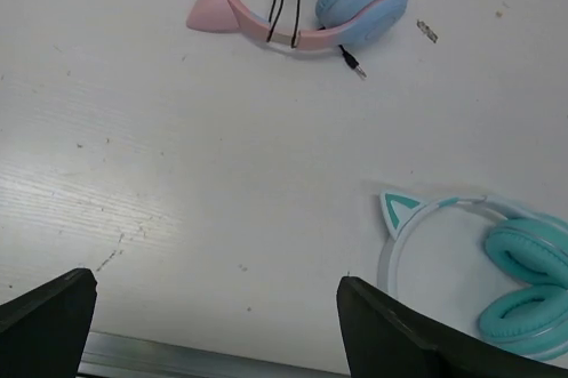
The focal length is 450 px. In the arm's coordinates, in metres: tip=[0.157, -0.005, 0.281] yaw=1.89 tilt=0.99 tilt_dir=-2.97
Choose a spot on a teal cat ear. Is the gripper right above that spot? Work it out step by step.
Teal cat ear: at (400, 207)
Going straight down, the gripper lands at: (161, 276)
Error right in the picture ≈ 0.235 m
Error up in the picture ≈ 0.072 m
Picture right, in the arm's axes = (cos(yaw), sin(yaw)) = (cos(1.89), sin(1.89)) = (-0.314, 0.949)
Picture up, in the arm's axes = (-sin(yaw), cos(yaw)) = (-0.949, -0.314)
Move = error right × picture right + error up × picture up = 0.235 × (-0.314, 0.949) + 0.072 × (-0.949, -0.314) = (-0.142, 0.200) m
New position = tip + move = (0.157, -0.005) + (-0.142, 0.200) = (0.015, 0.195) m
Distance to move = √((-0.142)² + 0.200²) = 0.245 m
Lined up (within 0.02 m)? 0.245 ≥ 0.02, so no
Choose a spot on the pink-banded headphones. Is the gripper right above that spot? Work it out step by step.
Pink-banded headphones: at (362, 3)
Going straight down, the gripper lands at: (161, 276)
Error right in the picture ≈ 0.170 m
Error up in the picture ≈ 0.249 m
Picture right, in the arm's axes = (cos(yaw), sin(yaw)) = (cos(1.89), sin(1.89)) = (-0.314, 0.949)
Picture up, in the arm's axes = (-sin(yaw), cos(yaw)) = (-0.949, -0.314)
Move = error right × picture right + error up × picture up = 0.170 × (-0.314, 0.949) + 0.249 × (-0.949, -0.314) = (-0.290, 0.083) m
New position = tip + move = (0.157, -0.005) + (-0.290, 0.083) = (-0.133, 0.078) m
Distance to move = √((-0.290)² + 0.083²) = 0.302 m
Lined up (within 0.02 m)? 0.302 ≥ 0.02, so no
